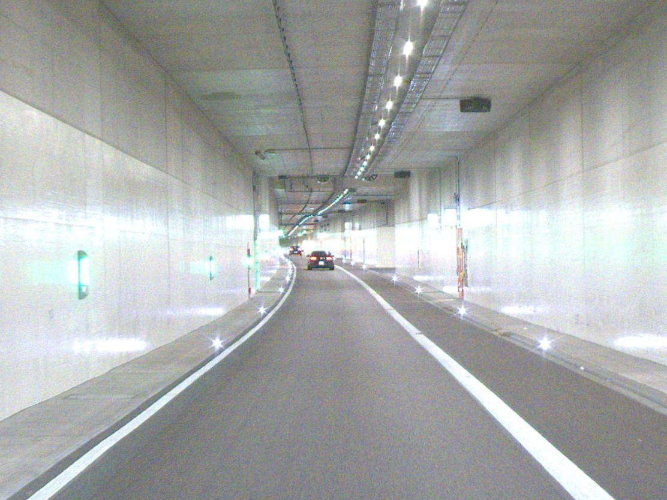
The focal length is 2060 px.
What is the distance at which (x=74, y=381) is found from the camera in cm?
2219

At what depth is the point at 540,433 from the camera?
18492 millimetres

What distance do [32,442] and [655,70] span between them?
51.6 feet

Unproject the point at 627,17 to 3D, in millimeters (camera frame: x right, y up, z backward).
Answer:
(4224, 3322, -29508)

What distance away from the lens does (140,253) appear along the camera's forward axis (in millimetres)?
29119

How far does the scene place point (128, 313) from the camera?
2729cm

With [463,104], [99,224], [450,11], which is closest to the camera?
[99,224]

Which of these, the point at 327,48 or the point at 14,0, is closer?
the point at 14,0

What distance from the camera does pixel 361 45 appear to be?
33072 millimetres

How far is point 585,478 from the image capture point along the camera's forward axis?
14.8m

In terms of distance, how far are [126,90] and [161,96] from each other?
16.8 ft

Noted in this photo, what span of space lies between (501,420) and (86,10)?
7332 millimetres

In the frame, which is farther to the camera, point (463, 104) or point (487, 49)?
point (463, 104)

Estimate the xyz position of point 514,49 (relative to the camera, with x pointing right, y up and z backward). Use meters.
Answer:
(3.00, 3.31, -34.12)

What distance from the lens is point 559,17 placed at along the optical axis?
29490 millimetres

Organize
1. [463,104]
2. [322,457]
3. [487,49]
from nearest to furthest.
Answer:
[322,457]
[487,49]
[463,104]

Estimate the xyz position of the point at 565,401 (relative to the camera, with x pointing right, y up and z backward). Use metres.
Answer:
(2.57, -1.66, -22.67)

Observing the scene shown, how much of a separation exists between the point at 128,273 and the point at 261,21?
436 cm

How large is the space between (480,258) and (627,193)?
35.5 metres

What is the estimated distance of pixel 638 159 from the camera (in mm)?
31770

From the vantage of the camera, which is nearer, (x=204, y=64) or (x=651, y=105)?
(x=651, y=105)

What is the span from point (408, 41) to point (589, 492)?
58.7ft

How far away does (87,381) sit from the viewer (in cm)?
2328
